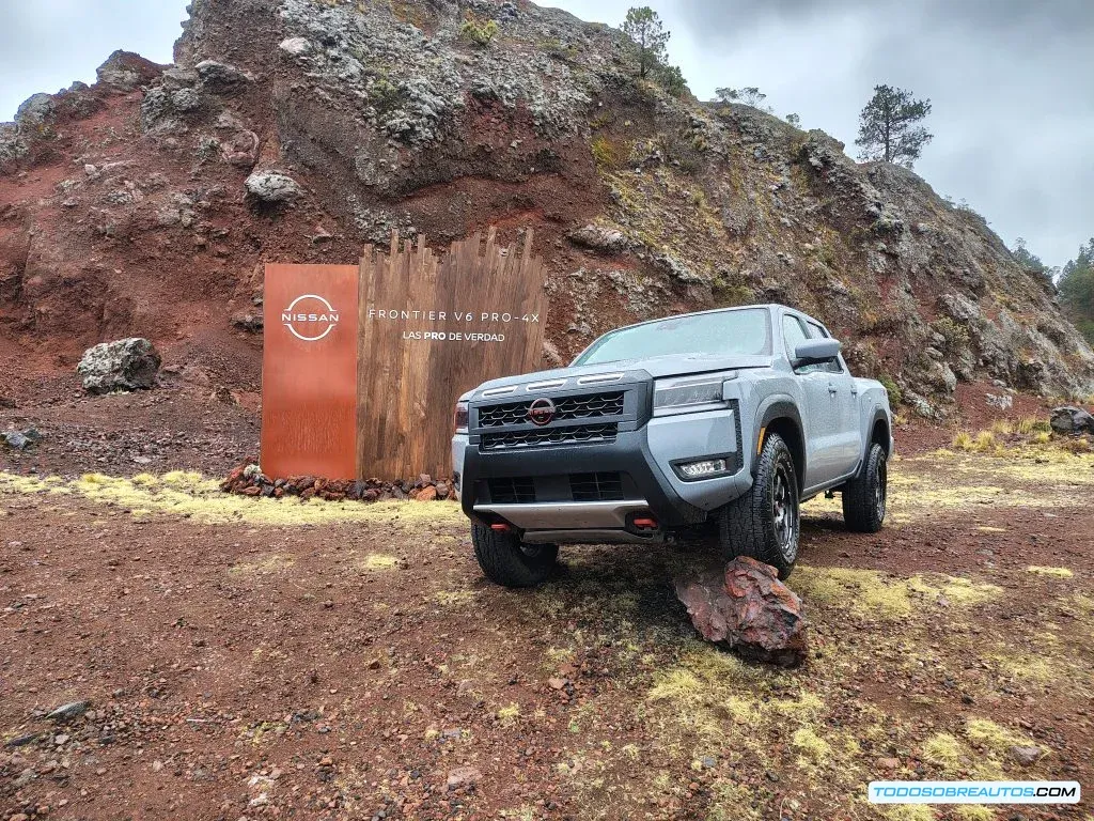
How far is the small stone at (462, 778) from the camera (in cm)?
237.9
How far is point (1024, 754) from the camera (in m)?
2.35
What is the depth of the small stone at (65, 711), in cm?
263.7
